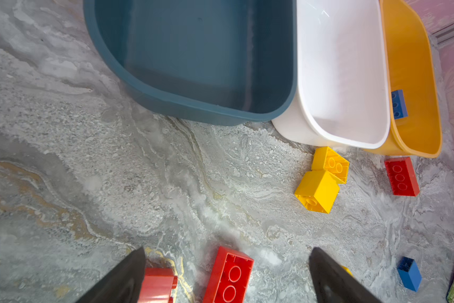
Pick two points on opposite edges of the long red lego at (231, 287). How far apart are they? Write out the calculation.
Physical size ≈ 3.7 cm
Edge pixels: (209, 281), (245, 291)
Size in the image = √((245 - 209)² + (291 - 281)²) = 37 px
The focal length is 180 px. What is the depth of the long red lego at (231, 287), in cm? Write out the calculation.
Distance = focal length · physical size / size in the image = 180 · 3.7 / 37 = 18.0 cm
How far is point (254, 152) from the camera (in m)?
0.218
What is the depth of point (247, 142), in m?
0.215
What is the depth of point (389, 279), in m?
0.305
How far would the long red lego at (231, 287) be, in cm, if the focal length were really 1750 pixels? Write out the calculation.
Distance = focal length · physical size / size in the image = 1750 · 3.7 / 37 = 175.0 cm
